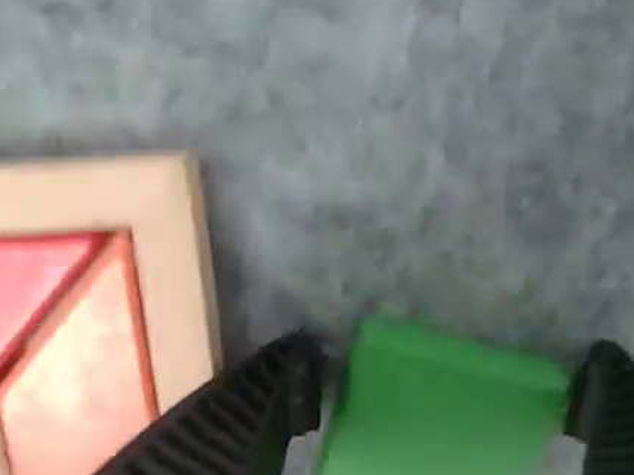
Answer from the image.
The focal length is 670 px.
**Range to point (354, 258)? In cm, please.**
The camera is 11.3 cm from point (354, 258).

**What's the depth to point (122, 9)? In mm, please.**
About 106 mm from the camera.

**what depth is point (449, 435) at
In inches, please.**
The camera is 4.3 in from point (449, 435).

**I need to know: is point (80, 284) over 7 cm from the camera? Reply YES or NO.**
YES

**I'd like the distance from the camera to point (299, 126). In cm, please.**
The depth is 10.8 cm.

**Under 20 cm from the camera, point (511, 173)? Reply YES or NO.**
YES

